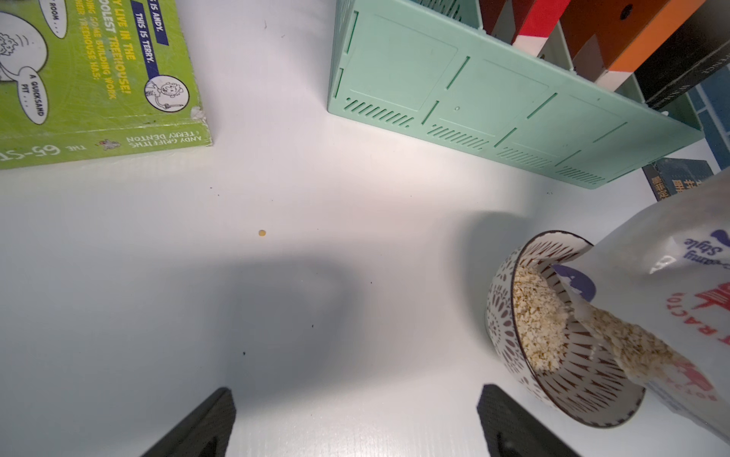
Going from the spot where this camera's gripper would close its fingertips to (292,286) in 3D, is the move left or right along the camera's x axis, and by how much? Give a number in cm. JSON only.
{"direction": "left", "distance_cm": 4.2}

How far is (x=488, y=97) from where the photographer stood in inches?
7.68

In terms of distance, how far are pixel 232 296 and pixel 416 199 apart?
15.6 centimetres

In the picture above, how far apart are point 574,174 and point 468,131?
0.145m

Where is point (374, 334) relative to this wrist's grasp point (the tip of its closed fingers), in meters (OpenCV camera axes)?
(0.012, 0.007, 0.081)

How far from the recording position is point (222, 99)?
189 mm

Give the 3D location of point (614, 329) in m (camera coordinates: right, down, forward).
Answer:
(0.169, 0.052, 0.167)

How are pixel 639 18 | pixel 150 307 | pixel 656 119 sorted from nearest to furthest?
pixel 150 307 → pixel 639 18 → pixel 656 119

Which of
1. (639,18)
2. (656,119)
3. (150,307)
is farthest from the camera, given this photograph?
(656,119)

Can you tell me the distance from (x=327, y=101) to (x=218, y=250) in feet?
0.476

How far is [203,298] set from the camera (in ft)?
0.497

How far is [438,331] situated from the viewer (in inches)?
7.54

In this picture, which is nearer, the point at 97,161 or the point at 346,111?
the point at 97,161

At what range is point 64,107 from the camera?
134mm

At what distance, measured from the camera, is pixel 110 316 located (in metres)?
0.136

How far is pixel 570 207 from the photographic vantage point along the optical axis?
0.279 m

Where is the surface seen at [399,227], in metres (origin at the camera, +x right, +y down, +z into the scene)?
(0.034, -0.013, 0.206)

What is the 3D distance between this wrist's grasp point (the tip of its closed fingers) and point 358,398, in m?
0.079

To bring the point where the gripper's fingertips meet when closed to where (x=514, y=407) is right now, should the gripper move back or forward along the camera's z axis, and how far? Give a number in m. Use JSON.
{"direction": "back", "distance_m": 0.017}

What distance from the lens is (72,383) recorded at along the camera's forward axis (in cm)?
12.5

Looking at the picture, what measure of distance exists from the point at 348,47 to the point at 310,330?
17.4cm

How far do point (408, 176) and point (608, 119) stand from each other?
0.165m

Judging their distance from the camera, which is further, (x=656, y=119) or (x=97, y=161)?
(x=656, y=119)

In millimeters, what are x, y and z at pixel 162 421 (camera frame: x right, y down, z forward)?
(-100, 84, 131)

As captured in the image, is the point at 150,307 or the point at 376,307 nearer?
the point at 150,307

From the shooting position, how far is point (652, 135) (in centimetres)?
22.0

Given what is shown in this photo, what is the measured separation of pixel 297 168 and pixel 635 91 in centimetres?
27.6
